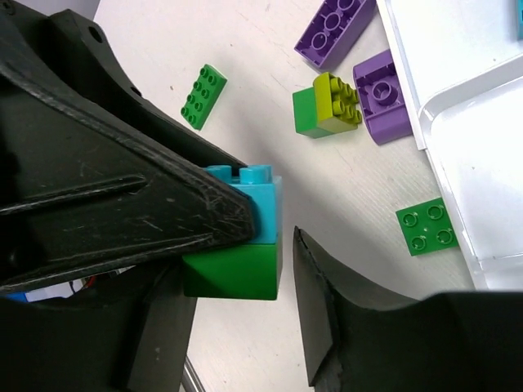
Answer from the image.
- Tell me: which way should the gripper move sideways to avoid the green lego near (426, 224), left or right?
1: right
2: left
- 2
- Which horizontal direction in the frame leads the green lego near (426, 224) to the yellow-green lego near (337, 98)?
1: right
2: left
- 2
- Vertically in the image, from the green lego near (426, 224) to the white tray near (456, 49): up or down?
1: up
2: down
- 1
